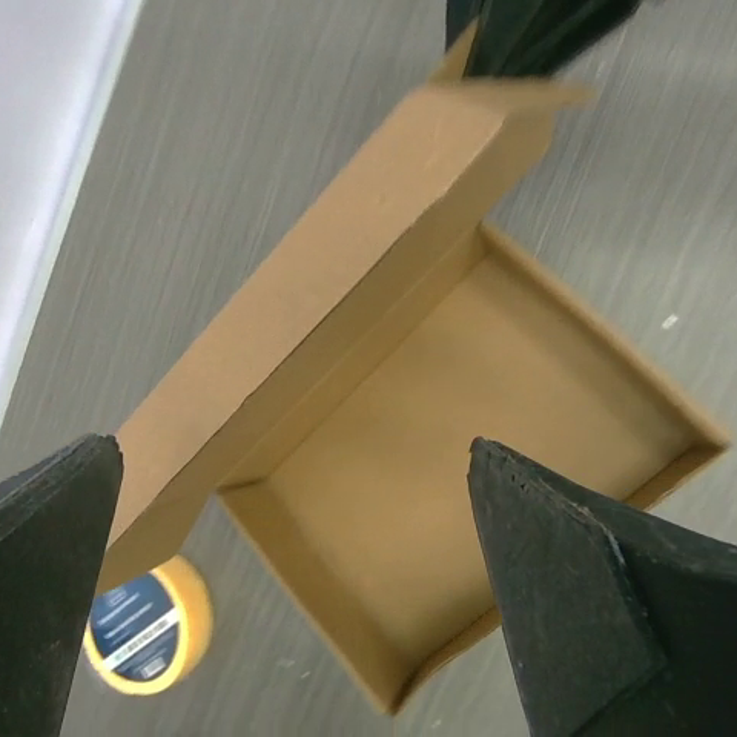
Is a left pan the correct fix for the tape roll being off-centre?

yes

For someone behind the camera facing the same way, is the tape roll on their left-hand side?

yes

